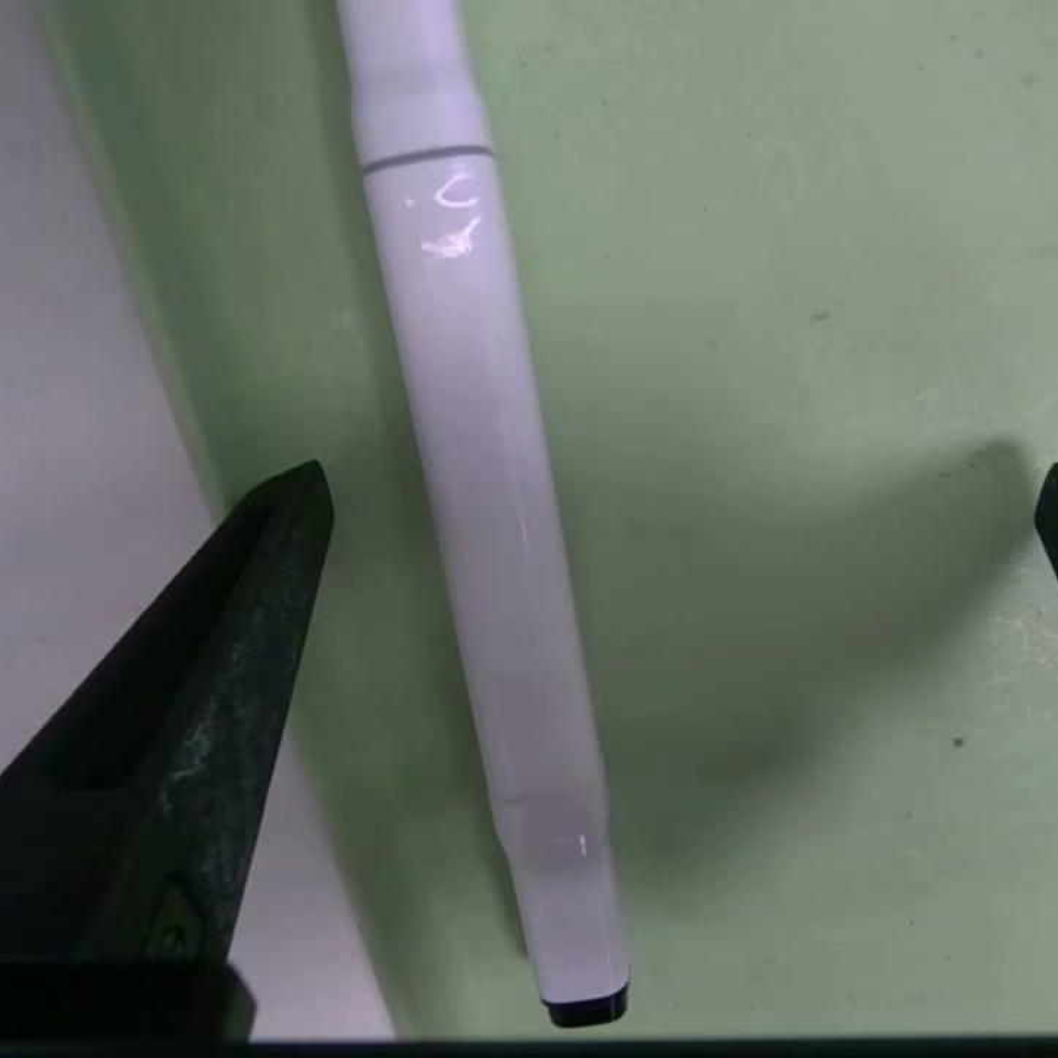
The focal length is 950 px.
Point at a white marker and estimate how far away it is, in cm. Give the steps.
Location: (423, 141)
Opposite edges: (434, 518), (553, 496)
Size in the image = sqrt((553 - 434)^2 + (518 - 496)^2) = 121 px
True size: about 1.5 cm
Depth = focal length * true size / size in the image = 950 * 1.5 / 121 = 11.8 cm
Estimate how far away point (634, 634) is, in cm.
13.7
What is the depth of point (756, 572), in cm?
13.5
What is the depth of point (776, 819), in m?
0.142
